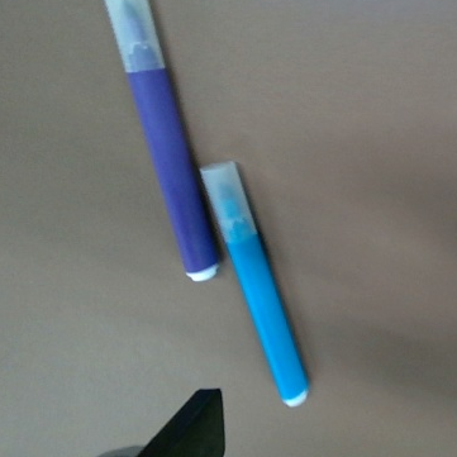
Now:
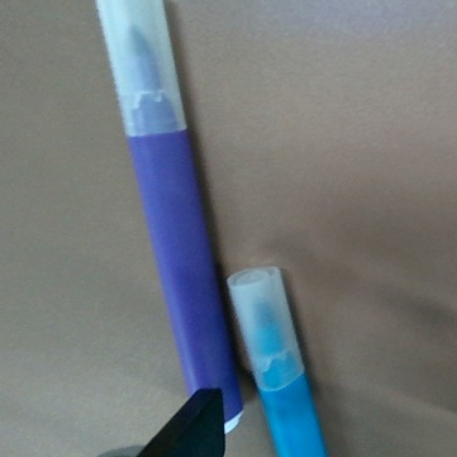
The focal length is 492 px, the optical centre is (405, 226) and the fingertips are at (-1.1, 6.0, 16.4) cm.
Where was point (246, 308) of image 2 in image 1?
[213, 186]
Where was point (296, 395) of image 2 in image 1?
[253, 248]
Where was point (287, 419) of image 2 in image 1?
[247, 265]
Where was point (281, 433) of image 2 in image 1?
[244, 275]
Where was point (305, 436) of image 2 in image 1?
[262, 281]
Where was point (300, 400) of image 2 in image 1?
[256, 253]
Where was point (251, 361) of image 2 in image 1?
[219, 223]
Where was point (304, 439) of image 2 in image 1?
[261, 284]
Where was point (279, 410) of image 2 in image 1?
[240, 258]
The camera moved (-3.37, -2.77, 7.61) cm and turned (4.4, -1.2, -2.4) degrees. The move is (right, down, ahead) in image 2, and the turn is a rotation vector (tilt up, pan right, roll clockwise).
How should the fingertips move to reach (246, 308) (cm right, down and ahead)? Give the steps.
Match in image 1: (213, 186)
Lens distortion: small
Without the rotation = (213, 186) rotated by (-4.4, 1.2, 2.4) degrees = (227, 216)
Shift in y = 216 - 308 = -92 px
Pixels from centre = 216 - 226 = -10 px
Depth = (focal length · move down - pixels from centre · move ahead) / shift = (492 · (-2.77) - (-10) · 7.61) / (-92) = (-1362.84 - (-76.1)) / (-92) = -1286.74 / (-92) = 14.0 cm
Right of the camera = (x - centre x) · depth / focal length = (246 - 405) · 14.0 / 492 = -4.5 cm
Down from the camera = (y - centre y) · depth / focal length = (308 - 226) · 14.0 / 492 = 2.3 cm
From the fingertips = (right, down, depth) - fingertips = (-4.5, 2.3, 14.0) - (-1.1, 6.0, 16.4) = (-3.4, -3.7, -2.4) cm
Between the fingers? no
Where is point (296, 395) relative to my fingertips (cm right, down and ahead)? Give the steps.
Match in image 1: (253, 248)
Lens distortion: small
Without the rotation = (253, 248) rotated by (-4.4, 1.2, 2.4) degrees = (262, 280)
Shift in y = 280 - 395 = -115 px
Pixels from centre = 280 - 226 = 54 px
Depth = (focal length · move down - pixels from centre · move ahead) / shift = (492 · (-2.77) - 54 · 7.61) / (-115) = (-1362.84 - 410.94) / (-115) = -1773.78 / (-115) = 15.4 cm
Right of the camera = (x - centre x) · depth / focal length = (296 - 405) · 15.4 / 492 = -3.4 cm
Down from the camera = (y - centre y) · depth / focal length = (395 - 226) · 15.4 / 492 = 5.3 cm
From the fingertips = (right, down, depth) - fingertips = (-3.4, 5.3, 15.4) - (-1.1, 6.0, 16.4) = (-2.3, -0.7, -1.0) cm
Between the fingers? maybe
